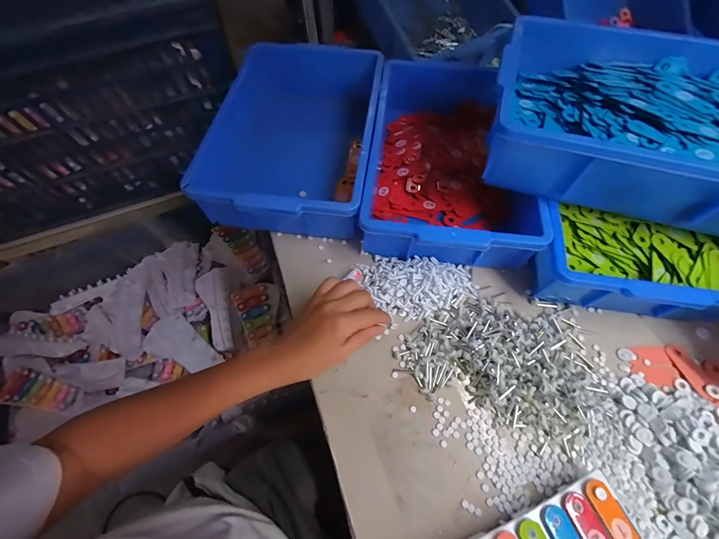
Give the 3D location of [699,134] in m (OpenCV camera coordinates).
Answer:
(0.406, -0.160, 0.370)

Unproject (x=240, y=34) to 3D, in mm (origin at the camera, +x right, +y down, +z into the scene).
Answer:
(-332, -658, 867)

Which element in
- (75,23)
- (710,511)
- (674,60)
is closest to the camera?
(710,511)

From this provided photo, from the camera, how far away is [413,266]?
18.07 inches

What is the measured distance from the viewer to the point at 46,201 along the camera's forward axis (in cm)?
84.8

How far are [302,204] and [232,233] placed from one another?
0.60 meters

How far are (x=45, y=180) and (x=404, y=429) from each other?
104.1 centimetres

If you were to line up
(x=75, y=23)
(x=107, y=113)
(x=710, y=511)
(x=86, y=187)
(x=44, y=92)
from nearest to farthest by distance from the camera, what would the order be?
(x=710, y=511), (x=75, y=23), (x=44, y=92), (x=107, y=113), (x=86, y=187)

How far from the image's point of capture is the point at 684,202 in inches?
14.03

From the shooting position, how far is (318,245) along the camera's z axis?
1.620ft

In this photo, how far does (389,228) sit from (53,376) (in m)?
0.96

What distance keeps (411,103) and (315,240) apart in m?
0.34

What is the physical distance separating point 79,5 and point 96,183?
1.408 ft

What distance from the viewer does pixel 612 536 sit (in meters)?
0.30

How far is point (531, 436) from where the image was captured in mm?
373

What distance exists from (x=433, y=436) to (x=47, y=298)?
114.6cm

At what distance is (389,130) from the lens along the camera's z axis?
60.5 cm

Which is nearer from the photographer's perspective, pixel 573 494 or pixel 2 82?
pixel 573 494

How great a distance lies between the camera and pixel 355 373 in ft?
1.33

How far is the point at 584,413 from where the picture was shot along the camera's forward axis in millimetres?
378

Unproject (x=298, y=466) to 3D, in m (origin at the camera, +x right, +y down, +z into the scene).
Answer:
(-0.084, 0.269, 0.423)

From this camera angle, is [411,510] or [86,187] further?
[86,187]

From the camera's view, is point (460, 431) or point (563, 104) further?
point (563, 104)
